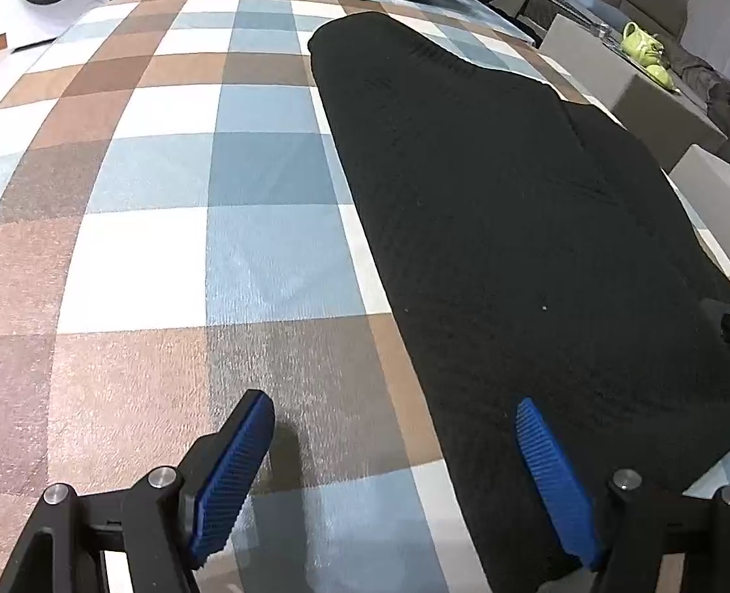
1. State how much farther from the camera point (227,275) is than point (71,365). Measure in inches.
1.9 inches.
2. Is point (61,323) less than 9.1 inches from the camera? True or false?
True.
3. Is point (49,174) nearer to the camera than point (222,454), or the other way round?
Point (222,454).
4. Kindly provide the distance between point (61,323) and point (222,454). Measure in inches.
5.2 inches.
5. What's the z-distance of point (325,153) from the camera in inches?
10.4 inches.
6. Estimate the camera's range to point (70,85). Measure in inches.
10.1 inches.
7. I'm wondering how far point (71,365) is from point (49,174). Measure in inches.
5.7 inches.
